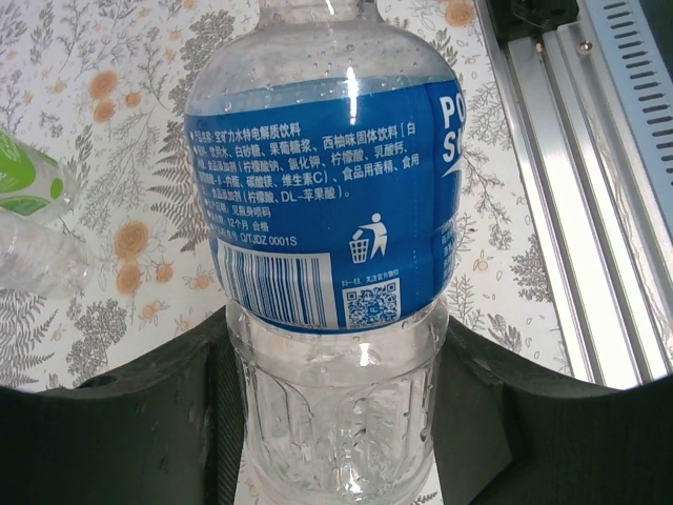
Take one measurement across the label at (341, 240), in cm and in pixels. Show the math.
True size ≈ 4.5 cm
Edges: (323, 101), (354, 329)
Size in pixels = √((354 − 323)² + (329 − 101)²) = 230 px
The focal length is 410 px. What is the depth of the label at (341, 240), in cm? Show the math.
Distance = focal length × true size / size in pixels = 410 × 4.5 / 230 = 8.0 cm
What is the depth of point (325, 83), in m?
0.072
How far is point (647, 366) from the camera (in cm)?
28.1
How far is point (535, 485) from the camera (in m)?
0.061
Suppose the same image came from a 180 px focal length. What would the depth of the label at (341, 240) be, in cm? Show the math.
Distance = focal length × true size / size in pixels = 180 × 4.5 / 230 = 3.5 cm
